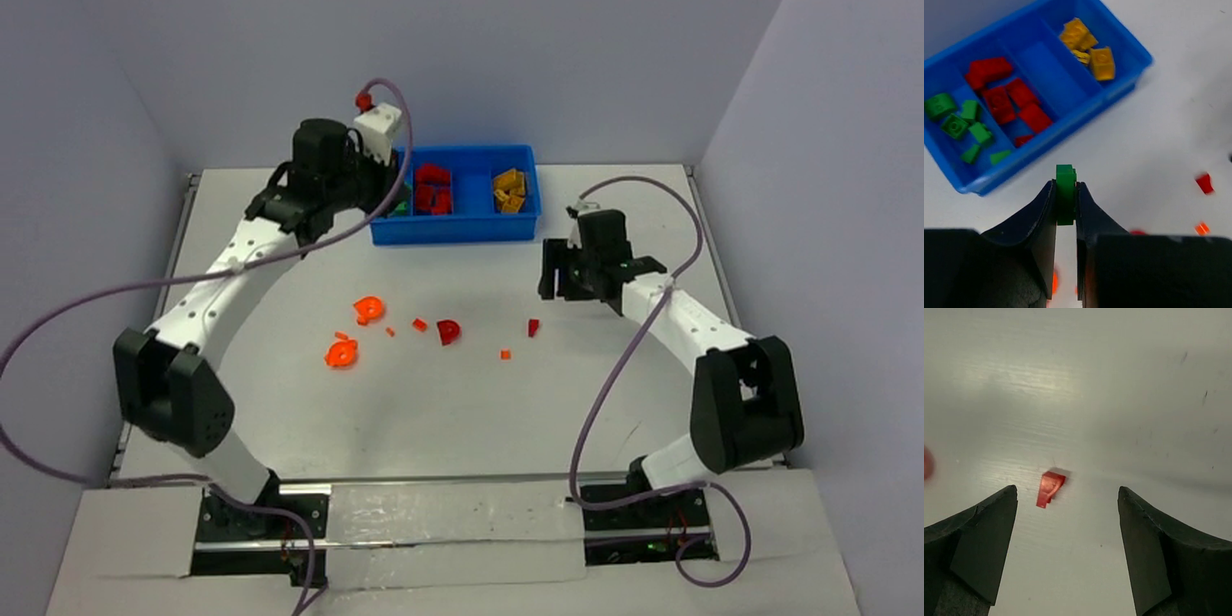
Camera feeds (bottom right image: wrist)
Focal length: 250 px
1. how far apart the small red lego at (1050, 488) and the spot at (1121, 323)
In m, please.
About 0.155 m.
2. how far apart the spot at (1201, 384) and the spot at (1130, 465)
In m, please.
About 0.089 m.
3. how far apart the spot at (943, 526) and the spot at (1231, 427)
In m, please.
About 0.217 m.
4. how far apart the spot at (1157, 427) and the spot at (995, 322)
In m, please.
About 0.176 m.
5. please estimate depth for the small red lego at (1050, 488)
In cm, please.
About 23.1 cm.
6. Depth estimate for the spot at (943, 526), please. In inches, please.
About 3.4 in.
